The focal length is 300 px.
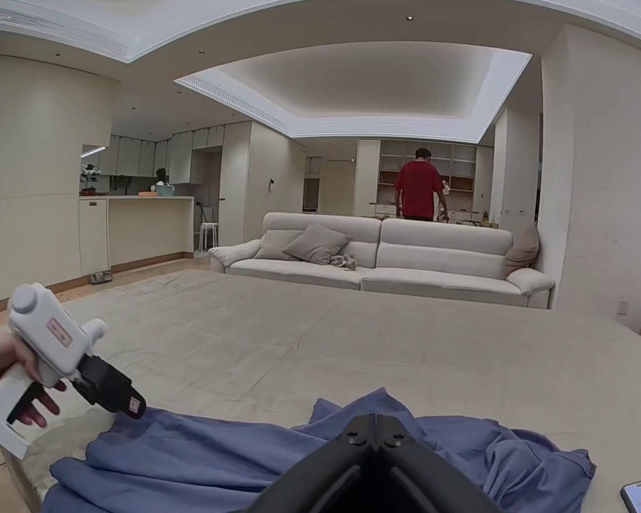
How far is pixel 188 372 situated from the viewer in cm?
52.0

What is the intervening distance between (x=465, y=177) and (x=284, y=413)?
595.2 cm

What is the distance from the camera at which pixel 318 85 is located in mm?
4009

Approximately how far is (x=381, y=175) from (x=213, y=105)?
11.305ft

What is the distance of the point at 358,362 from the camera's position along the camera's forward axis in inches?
22.82

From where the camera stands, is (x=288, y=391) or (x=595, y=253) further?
(x=595, y=253)

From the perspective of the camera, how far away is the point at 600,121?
4.038ft

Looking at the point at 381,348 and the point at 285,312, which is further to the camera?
the point at 285,312

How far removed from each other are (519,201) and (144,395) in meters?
3.947

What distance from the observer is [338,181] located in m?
7.008

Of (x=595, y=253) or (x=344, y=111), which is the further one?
(x=344, y=111)

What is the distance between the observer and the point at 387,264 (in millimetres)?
2446

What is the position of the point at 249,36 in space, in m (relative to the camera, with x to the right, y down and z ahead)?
(-0.725, -1.952, 2.240)

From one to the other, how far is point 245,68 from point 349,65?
1.344 m

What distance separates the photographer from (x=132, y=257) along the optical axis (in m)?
3.627

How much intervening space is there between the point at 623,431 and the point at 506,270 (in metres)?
2.061

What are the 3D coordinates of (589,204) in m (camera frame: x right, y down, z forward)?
(1.627, -0.379, 1.342)

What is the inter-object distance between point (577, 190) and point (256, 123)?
4.910 m

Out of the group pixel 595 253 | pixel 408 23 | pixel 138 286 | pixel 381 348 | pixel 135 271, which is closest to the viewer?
pixel 381 348

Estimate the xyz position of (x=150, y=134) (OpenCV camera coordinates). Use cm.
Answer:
(-354.8, -249.5, 535.7)

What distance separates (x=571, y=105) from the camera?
4.340 ft

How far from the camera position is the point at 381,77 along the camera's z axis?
11.595 feet

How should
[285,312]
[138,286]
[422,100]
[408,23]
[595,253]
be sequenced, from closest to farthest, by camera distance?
[285,312] → [138,286] → [595,253] → [408,23] → [422,100]
